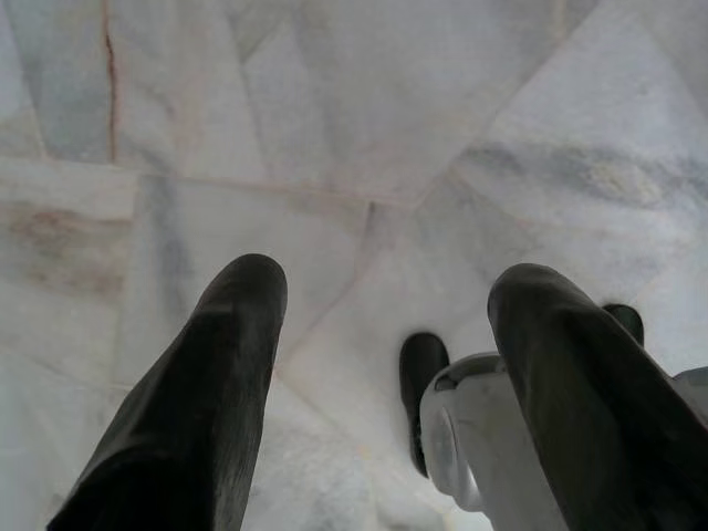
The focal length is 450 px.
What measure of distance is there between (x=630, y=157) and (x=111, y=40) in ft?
2.547

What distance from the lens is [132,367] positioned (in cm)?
66.0

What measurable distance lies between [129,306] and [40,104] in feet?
1.094

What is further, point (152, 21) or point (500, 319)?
point (152, 21)

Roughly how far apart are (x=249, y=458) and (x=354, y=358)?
570 millimetres

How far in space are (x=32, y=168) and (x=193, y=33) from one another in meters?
0.313

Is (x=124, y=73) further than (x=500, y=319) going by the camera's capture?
Yes

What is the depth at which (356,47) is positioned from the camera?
25.76 inches

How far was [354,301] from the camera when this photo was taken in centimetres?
64.2

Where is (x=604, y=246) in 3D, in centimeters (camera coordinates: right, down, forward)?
(34.5, -2.5, 63.3)

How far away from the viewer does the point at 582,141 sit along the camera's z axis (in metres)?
0.638

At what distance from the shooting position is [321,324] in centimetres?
64.3

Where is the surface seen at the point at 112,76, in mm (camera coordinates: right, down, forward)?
(-367, -279, 669)

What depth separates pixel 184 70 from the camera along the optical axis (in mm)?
664

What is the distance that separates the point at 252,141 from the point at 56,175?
0.985 feet

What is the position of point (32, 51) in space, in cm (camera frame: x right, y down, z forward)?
(-48.9, -31.9, 67.4)

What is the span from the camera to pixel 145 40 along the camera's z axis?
2.192ft

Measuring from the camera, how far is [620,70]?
2.098 feet

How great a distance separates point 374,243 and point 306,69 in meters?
0.274

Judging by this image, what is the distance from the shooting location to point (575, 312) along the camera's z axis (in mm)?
73
